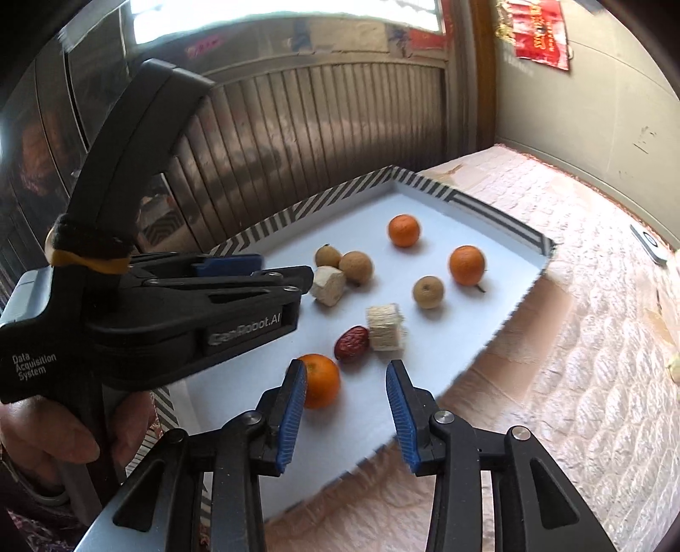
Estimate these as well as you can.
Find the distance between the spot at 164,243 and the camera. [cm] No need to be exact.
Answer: 29 cm.
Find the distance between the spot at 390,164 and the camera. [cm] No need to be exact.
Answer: 49 cm.
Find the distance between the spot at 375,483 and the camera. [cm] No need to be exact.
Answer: 12 cm.
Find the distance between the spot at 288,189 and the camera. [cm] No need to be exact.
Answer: 38 cm.
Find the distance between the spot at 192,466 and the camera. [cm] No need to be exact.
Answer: 6 cm.
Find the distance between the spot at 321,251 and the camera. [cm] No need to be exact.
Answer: 22 cm.
